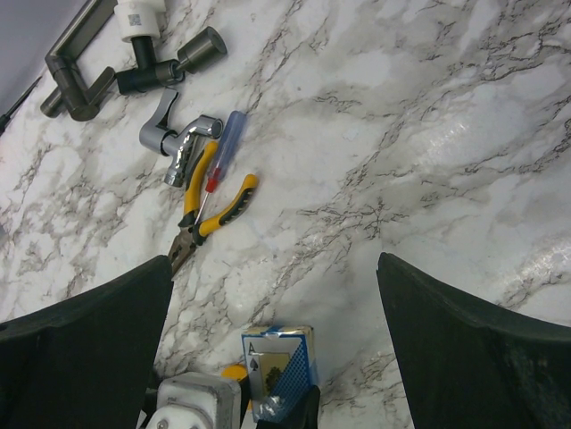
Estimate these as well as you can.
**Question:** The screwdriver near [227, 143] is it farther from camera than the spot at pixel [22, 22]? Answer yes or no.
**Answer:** No.

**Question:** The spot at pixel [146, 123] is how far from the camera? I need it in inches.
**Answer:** 14 inches.

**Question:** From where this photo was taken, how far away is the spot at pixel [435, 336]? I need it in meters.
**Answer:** 0.09 meters.

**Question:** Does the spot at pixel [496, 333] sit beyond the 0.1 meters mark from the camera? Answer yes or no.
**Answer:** No.

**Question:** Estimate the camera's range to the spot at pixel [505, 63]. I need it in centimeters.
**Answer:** 26 centimeters.

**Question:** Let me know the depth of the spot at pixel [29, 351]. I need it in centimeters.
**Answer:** 7 centimeters.

